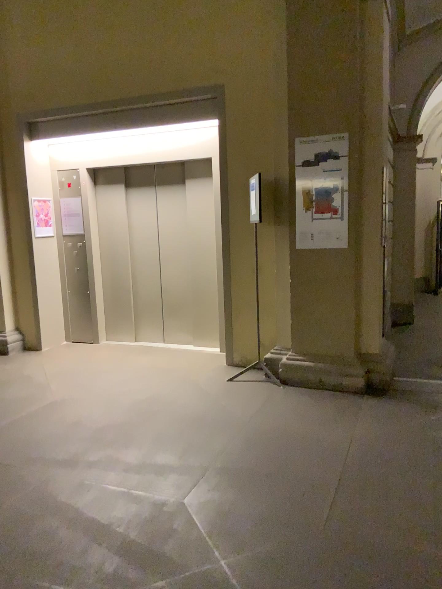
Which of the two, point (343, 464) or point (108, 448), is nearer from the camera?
point (343, 464)

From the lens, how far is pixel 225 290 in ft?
15.8

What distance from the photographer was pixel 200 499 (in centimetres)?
252

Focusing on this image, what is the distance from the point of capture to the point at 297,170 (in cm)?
404

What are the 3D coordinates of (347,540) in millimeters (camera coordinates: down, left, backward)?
(1120, -565, -2166)

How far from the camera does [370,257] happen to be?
4.08 m

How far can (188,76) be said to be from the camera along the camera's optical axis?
458 centimetres

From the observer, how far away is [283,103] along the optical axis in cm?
432

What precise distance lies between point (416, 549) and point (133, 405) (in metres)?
2.34

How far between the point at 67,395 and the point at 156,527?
206 centimetres

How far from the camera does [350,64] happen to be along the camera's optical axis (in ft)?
12.5

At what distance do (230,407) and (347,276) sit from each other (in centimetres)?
145

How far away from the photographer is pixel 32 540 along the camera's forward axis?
222 centimetres

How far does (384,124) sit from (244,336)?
225cm

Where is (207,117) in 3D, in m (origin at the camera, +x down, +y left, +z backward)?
(-1.68, 0.13, -4.81)

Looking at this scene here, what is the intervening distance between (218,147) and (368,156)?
1.44 metres

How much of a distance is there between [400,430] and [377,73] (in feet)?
8.93

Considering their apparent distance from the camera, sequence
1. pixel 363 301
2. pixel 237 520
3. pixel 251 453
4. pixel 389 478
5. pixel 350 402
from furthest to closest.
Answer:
pixel 363 301
pixel 350 402
pixel 251 453
pixel 389 478
pixel 237 520

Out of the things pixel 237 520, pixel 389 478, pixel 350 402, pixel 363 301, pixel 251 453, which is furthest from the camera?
pixel 363 301

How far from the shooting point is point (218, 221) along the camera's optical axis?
4.74m

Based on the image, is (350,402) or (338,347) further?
(338,347)

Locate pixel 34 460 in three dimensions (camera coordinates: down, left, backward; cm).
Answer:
(106, 114, -301)

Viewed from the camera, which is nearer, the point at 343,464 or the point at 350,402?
the point at 343,464
